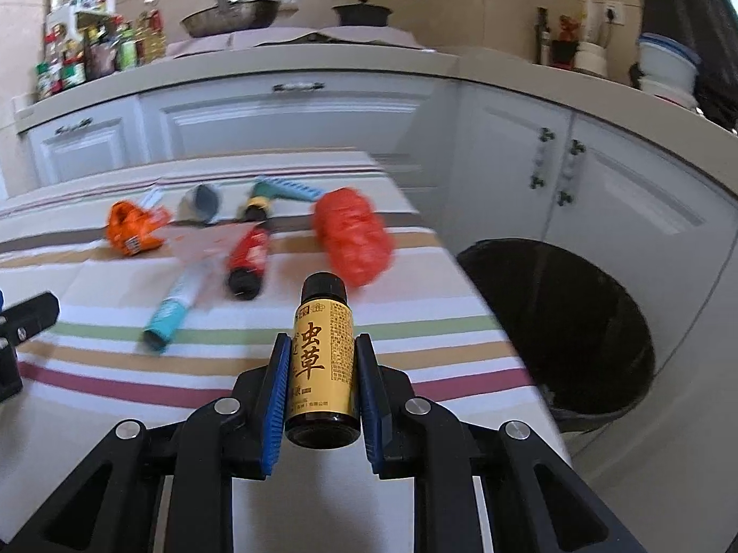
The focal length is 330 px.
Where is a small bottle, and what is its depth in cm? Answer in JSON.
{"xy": [323, 362], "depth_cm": 10.1}
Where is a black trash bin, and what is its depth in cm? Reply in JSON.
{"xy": [563, 325], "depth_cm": 36.7}
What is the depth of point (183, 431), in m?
0.065
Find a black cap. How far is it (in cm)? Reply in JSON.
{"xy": [246, 284], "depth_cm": 18.6}
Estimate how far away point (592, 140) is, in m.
0.361
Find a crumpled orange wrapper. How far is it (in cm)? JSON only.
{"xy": [134, 232], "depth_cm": 22.3}
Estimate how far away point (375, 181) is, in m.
0.358
